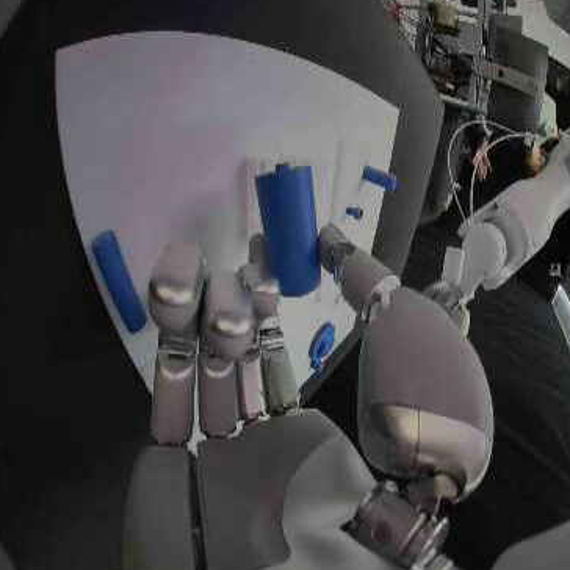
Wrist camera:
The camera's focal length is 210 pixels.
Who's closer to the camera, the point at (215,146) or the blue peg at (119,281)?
In the comparison between the point at (215,146) and the blue peg at (119,281), the closer to the camera is the blue peg at (119,281).
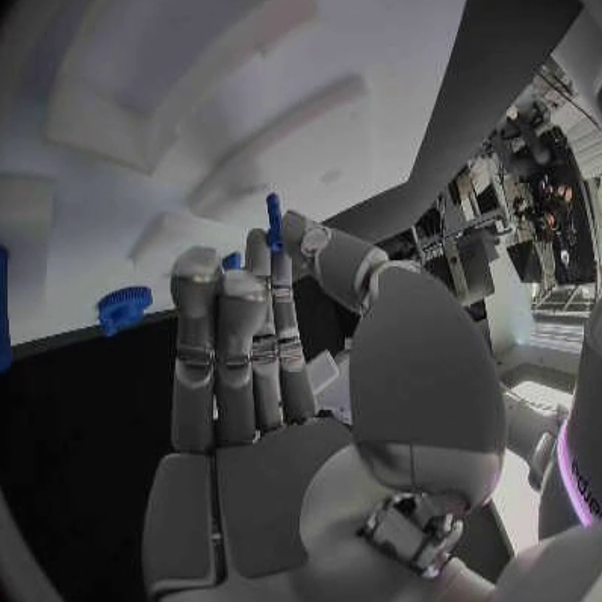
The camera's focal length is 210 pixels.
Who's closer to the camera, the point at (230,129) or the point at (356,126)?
In the comparison between the point at (230,129) and the point at (356,126), the closer to the camera is the point at (230,129).
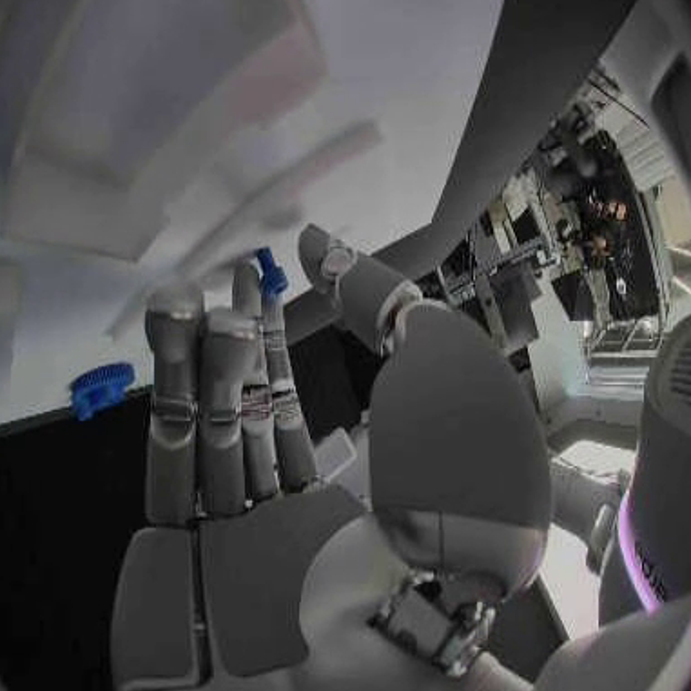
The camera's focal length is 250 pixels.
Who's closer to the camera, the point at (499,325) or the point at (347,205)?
In the comparison between the point at (499,325) and the point at (347,205), the closer to the camera is the point at (347,205).
